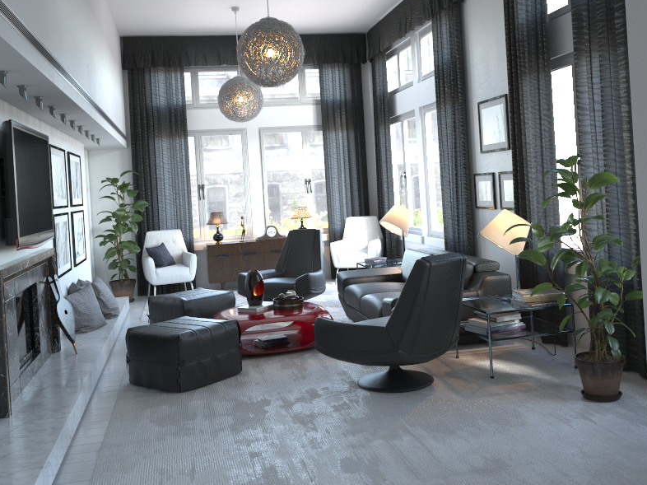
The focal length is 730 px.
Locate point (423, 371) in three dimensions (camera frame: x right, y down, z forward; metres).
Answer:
(0.65, 0.84, 4.83)

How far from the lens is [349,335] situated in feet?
14.2

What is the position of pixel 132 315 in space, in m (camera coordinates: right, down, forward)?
(-2.03, 0.77, 7.90)

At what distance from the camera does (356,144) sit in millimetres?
9776

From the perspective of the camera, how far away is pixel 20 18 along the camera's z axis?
121 inches

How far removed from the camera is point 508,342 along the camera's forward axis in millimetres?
5487

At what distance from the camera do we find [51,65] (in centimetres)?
381

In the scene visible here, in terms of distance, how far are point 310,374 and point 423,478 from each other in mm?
1904

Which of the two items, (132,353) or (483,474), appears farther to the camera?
(132,353)

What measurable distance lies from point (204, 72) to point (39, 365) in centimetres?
544

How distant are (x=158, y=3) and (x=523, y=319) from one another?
5.11 m

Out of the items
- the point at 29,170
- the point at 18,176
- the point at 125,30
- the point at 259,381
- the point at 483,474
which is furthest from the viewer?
the point at 125,30

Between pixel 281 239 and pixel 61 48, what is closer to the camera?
pixel 61 48

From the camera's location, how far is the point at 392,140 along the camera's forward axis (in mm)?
9511

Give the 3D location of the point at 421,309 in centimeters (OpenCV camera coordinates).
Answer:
(55, 37, 414)

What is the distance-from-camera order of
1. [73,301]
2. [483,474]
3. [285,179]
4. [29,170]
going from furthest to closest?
[285,179], [73,301], [29,170], [483,474]

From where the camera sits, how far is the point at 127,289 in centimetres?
885

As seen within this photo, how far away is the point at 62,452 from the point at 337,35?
721 centimetres

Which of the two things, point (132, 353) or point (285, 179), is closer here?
point (132, 353)

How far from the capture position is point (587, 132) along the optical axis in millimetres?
4677

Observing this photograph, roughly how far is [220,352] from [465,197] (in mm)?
3033

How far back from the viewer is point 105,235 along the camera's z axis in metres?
8.86

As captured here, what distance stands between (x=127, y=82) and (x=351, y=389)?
6.22 m
